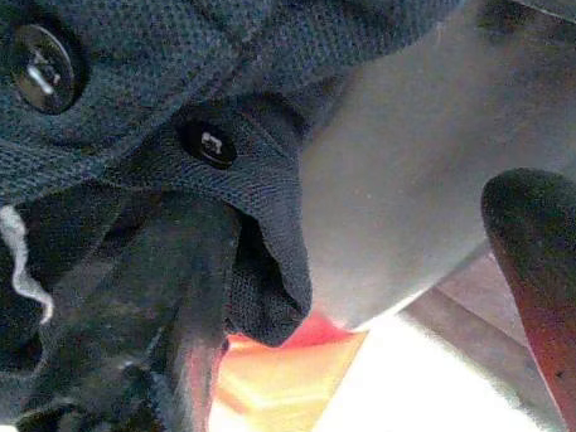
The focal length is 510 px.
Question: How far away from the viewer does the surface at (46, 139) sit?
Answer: approximately 6.3 cm

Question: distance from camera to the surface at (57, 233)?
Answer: approximately 8.3 cm

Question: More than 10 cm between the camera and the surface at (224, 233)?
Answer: no

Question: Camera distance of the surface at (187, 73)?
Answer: approximately 6.1 cm

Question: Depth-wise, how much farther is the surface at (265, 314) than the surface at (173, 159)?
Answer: approximately 2.4 cm

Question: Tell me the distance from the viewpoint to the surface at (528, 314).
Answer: approximately 8.5 cm

